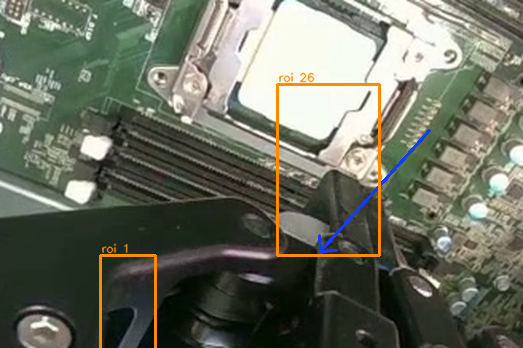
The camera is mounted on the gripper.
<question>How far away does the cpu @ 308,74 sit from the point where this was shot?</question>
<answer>I'd say 23.3 cm.</answer>
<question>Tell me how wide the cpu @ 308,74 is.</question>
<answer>4.4 cm wide.</answer>
